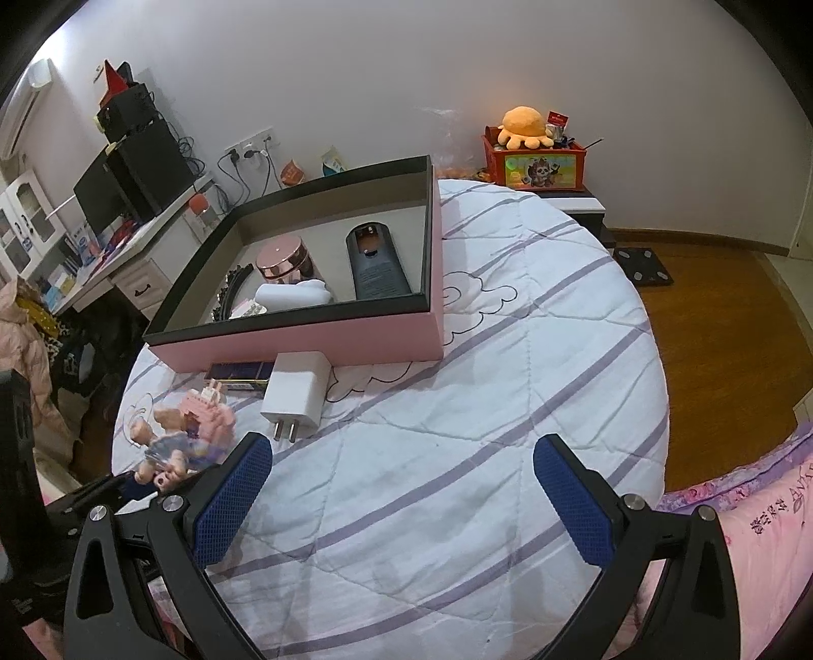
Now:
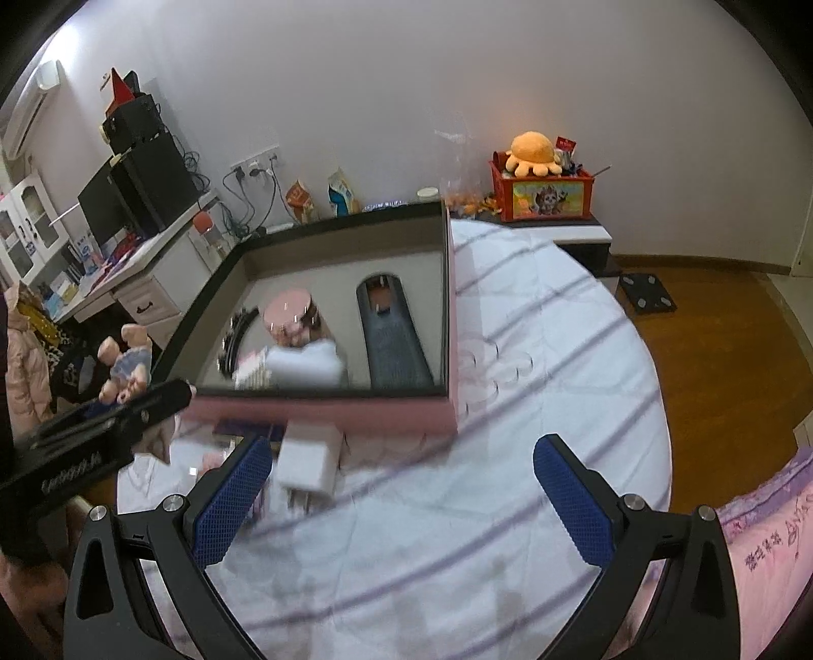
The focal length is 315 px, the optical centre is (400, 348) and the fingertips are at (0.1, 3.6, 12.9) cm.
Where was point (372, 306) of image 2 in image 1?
[360, 250]
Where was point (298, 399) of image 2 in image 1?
[286, 326]
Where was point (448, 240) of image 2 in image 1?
[432, 186]
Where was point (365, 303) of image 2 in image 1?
[353, 247]
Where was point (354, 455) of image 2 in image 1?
[342, 384]
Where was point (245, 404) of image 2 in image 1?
[236, 344]
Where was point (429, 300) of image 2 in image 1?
[414, 238]
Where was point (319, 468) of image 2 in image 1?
[306, 395]
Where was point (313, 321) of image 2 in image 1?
[304, 263]
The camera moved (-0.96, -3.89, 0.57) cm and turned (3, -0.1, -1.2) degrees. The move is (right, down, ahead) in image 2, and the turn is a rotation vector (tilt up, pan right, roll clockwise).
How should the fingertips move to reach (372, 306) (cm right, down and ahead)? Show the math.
Same point in image 1: (360, 250)
Lens distortion: too large to triangulate
Depth by eye ≈ 27.9 cm
Right of the camera = (x − centre x) × depth ÷ focal length = (372 − 400) × 27.9 ÷ 315 = -2.5 cm
Down from the camera = (y − centre y) × depth ÷ focal length = (306 − 348) × 27.9 ÷ 315 = -3.7 cm
From the fingertips = (right, down, depth) − fingertips = (-2.5, -3.7, 27.9) − (0.1, 3.6, 12.9) = (-2.6, -7.3, 15.0) cm
Between the fingers? no
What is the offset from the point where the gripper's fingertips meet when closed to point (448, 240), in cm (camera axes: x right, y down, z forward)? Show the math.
Same point in image 1: (432, 186)
Lens distortion: too large to triangulate
Depth by eye ≈ 26.3 cm
Right of the camera ≈ 4.2 cm
Down from the camera ≈ -9.5 cm
From the fingertips = (right, down, depth) − fingertips = (4.2, -9.5, 26.3) − (0.1, 3.6, 12.9) = (4.1, -13.1, 13.4) cm
Between the fingers? no
